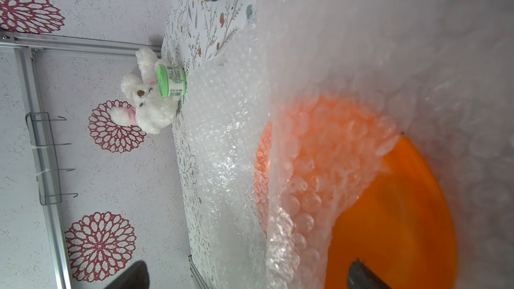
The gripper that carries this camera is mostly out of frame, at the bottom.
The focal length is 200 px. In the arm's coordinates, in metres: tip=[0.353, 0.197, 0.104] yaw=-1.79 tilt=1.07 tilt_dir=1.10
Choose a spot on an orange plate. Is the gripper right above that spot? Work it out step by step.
Orange plate: pixel (393, 231)
Spot straight below the gripper: (366, 223)
Gap right in the image ≈ 0.022 m
Gap up in the image ≈ 0.011 m, ignoring height (the point only appears below the landing spot because of the viewpoint)
Image right, in the arm's axes = (cos(yaw), sin(yaw)) = (cos(-1.79), sin(-1.79)) = (-0.217, -0.976)
Image up, in the arm's axes = (-sin(yaw), cos(yaw)) = (0.976, -0.217)
Move = gap right × image right + gap up × image up = 0.022 × (-0.217, -0.976) + 0.011 × (0.976, -0.217) = (0.006, -0.024) m
New position = tip + move = (0.353, 0.197) + (0.006, -0.024) = (0.359, 0.173) m
Length of the move = √(0.006² + (-0.024)²) = 0.025 m
Lined up (within 0.02 m)? 0.025 ≥ 0.02, so no
